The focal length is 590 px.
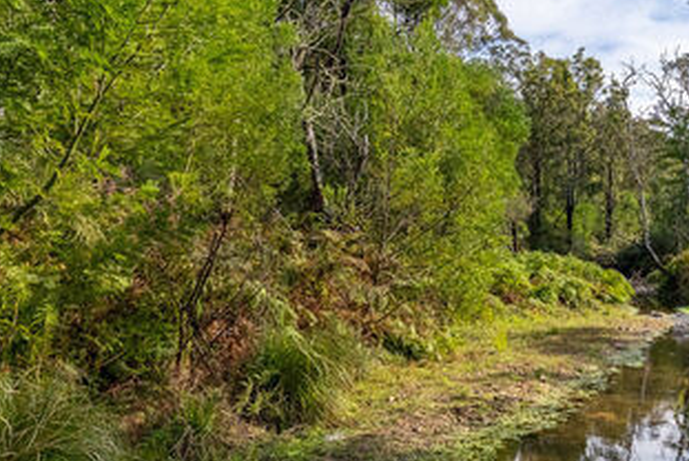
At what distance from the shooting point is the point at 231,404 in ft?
20.8

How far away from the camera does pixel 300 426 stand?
6454 mm

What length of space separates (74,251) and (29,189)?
0.54 meters

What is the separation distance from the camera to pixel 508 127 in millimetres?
16986

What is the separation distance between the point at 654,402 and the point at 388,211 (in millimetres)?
5017

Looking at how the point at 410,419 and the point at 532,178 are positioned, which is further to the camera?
the point at 532,178

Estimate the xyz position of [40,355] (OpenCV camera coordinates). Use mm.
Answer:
(-2278, 982, 5178)

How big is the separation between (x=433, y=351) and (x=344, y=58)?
24.0 feet

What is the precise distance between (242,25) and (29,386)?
3.27m

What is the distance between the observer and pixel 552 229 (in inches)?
1221

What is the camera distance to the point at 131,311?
5897 millimetres

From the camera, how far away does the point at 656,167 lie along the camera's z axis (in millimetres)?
26278

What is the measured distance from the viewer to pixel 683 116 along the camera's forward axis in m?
21.6

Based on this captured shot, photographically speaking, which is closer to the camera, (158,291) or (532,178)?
(158,291)

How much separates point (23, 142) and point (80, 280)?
39.2 inches

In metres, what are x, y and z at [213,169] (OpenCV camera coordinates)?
(-1.27, -0.63, 6.56)

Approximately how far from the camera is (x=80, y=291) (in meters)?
4.55

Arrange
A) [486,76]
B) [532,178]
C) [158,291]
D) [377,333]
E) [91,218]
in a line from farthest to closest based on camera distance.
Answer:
[532,178] → [486,76] → [377,333] → [158,291] → [91,218]

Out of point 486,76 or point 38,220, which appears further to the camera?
point 486,76

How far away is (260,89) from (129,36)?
323 centimetres

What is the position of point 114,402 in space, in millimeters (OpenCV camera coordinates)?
(-1916, 1497, 5631)

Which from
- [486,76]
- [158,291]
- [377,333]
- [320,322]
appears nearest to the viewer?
[158,291]

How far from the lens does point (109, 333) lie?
5506mm
